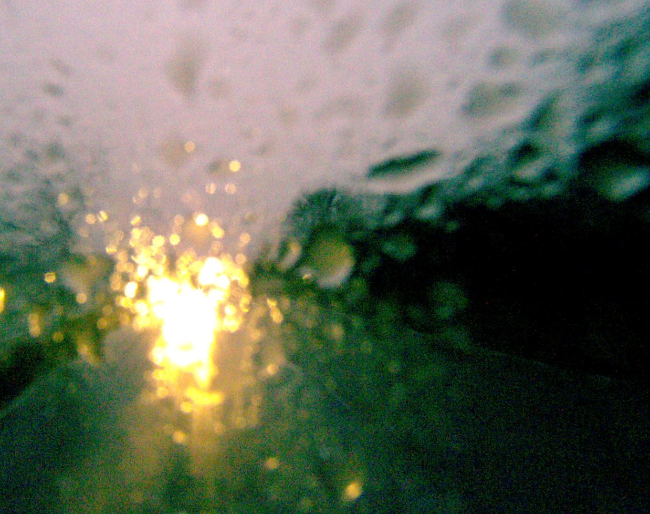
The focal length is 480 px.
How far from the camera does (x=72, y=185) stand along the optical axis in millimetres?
20101

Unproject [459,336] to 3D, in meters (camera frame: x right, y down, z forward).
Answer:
(3.25, 2.10, 13.77)

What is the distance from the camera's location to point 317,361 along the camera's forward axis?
9.22 m

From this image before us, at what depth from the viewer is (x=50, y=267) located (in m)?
17.9

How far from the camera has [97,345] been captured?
10.9 metres

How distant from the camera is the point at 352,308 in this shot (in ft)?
76.5

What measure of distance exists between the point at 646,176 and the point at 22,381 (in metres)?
13.9

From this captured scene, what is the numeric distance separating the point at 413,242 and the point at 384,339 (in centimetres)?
1320

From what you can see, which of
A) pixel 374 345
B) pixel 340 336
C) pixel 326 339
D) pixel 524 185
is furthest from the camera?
pixel 524 185

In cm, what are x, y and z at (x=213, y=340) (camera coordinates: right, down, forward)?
(-283, 213, 1180)

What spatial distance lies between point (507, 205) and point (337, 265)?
1936 cm

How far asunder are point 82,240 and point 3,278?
45.5ft

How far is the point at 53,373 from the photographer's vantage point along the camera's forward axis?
754 cm

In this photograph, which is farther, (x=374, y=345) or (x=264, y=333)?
(x=264, y=333)

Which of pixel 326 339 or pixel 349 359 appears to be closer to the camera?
pixel 349 359

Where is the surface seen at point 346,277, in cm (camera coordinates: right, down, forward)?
(109, 143, 3393)

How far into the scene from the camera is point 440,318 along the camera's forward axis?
58.3 feet

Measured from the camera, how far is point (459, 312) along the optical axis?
17.7 metres

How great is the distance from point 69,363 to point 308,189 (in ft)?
169

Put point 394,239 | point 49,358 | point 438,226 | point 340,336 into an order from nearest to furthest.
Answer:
point 49,358 < point 340,336 < point 438,226 < point 394,239

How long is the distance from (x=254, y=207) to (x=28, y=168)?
17.8 meters

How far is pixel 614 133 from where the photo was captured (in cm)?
1369

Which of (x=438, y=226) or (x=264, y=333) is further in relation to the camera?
(x=438, y=226)
